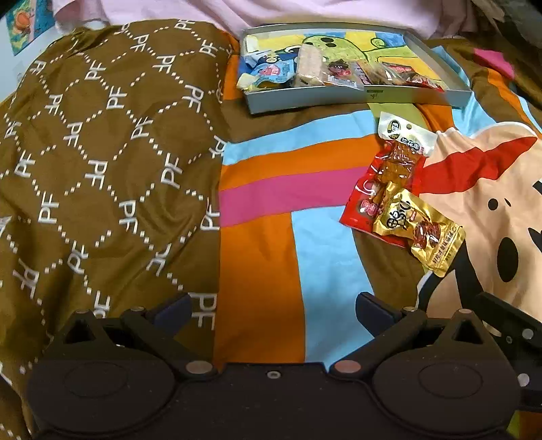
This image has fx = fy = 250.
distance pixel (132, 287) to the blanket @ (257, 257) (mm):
118
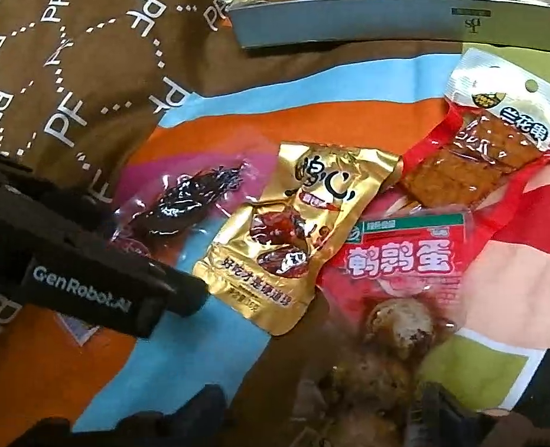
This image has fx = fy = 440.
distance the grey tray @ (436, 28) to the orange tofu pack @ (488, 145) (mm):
98
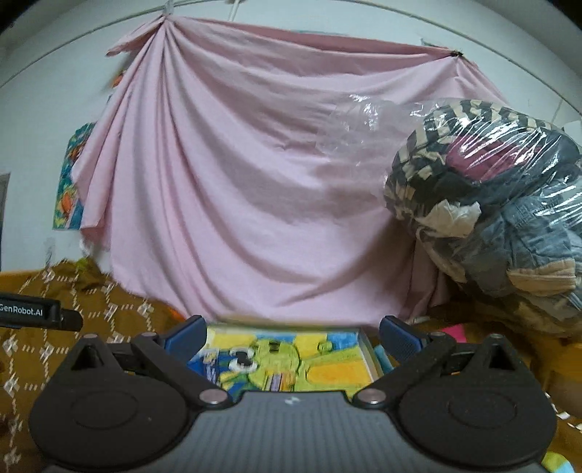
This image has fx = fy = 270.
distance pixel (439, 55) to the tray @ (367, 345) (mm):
944
